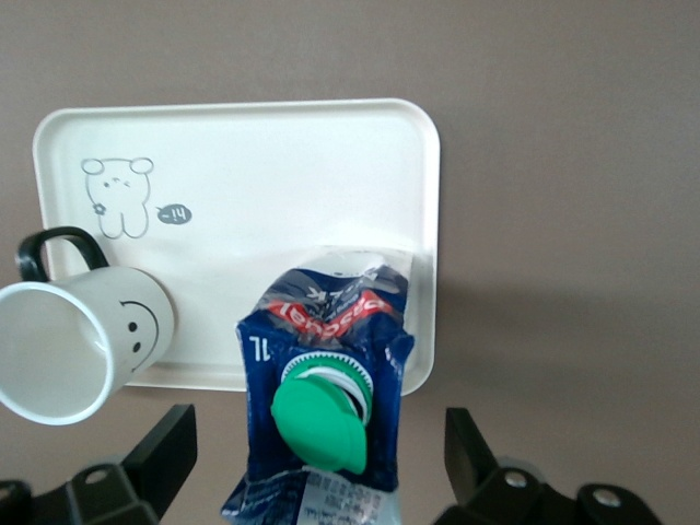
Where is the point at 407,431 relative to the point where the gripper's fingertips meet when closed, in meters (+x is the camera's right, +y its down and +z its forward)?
(0.055, 0.076, 0.178)

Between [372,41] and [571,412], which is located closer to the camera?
[372,41]

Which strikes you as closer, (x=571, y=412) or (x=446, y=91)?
(x=446, y=91)

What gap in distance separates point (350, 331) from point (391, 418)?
3.2 centimetres

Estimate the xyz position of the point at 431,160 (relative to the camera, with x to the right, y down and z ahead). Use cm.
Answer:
(5.5, -7.3, 29.6)

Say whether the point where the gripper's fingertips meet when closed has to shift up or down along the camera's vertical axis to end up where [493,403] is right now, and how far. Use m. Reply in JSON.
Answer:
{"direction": "down", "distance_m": 0.049}

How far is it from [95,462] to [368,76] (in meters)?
0.392

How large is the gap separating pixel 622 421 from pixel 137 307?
37.3cm

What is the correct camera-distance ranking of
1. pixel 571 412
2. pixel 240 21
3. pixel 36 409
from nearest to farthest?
pixel 36 409 < pixel 240 21 < pixel 571 412

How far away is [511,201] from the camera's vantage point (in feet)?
0.991

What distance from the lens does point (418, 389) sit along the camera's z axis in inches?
13.17

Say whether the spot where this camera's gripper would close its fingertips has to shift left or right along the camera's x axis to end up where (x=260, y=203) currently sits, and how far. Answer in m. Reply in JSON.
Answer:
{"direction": "left", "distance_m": 0.059}

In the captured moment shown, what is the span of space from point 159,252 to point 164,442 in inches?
9.60

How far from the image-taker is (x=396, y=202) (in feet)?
1.002

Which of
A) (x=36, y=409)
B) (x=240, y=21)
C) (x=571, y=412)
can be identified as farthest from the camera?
(x=571, y=412)

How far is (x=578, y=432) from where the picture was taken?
1.071 feet

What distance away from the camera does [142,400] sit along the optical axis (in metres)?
0.365

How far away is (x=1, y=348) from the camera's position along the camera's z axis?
0.276m

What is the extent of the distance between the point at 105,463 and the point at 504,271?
38.4 cm

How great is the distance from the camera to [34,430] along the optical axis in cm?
38.4

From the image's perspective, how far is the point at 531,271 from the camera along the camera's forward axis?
0.309m

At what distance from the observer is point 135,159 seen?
327mm

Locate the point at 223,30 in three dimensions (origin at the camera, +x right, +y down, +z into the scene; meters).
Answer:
(-0.094, -0.170, 0.304)

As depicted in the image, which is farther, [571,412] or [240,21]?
[571,412]

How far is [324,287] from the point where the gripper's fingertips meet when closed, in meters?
0.059

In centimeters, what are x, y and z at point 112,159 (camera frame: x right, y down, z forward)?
(-18.9, -8.2, 32.9)

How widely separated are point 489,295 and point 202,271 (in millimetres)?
223
